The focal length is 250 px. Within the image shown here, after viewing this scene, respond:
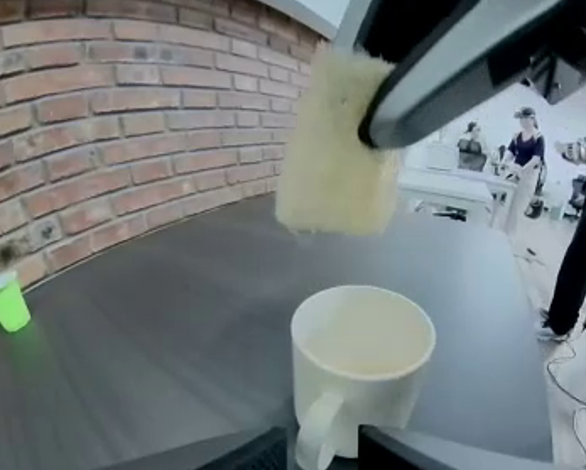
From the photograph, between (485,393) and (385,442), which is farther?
(485,393)

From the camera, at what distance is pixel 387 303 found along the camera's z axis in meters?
0.161

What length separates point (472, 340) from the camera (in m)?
0.231

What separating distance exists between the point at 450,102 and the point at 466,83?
1.0 centimetres

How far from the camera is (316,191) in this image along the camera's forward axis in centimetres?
13.1

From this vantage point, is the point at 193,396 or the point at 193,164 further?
the point at 193,164

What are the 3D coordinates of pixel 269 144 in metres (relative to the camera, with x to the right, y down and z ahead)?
(-0.095, -0.357, 1.036)

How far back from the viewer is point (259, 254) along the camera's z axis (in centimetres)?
49.0

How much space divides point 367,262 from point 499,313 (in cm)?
22.7

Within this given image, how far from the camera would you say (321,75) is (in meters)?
0.112

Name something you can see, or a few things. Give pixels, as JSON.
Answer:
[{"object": "cup", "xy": [365, 354]}]

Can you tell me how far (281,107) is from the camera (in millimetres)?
1052

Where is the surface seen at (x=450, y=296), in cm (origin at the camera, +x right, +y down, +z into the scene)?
(22.5, 8.0, 31.9)

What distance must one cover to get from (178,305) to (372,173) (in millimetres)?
316

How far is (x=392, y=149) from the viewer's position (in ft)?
0.390

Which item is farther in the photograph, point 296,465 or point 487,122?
point 487,122

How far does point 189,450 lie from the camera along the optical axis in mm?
59

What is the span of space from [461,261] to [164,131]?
0.781m
